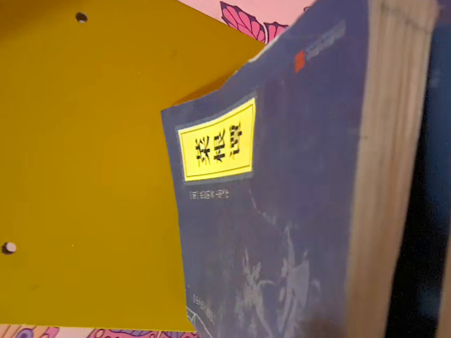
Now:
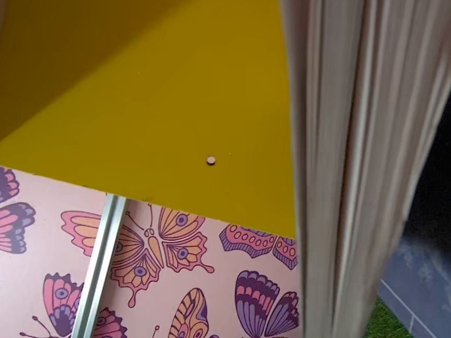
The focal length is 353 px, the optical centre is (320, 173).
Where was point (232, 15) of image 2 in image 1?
[33, 76]
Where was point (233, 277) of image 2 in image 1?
out of view
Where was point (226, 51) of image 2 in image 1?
[25, 116]
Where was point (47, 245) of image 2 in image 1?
out of view
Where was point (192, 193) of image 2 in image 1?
out of view
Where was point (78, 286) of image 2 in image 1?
out of view
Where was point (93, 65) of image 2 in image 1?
out of view
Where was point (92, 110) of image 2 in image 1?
out of view
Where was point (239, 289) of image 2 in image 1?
out of view
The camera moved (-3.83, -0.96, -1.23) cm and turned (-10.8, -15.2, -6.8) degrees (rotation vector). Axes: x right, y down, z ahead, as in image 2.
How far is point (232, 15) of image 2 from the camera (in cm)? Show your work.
In image 1: (33, 76)
Lens distortion: small, but non-square pixels can throw off triangulation
Depth by eye ≈ 22.7 cm
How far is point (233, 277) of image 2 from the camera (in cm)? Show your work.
In image 1: out of view, so can't triangulate
Depth by eye ≈ 68.9 cm
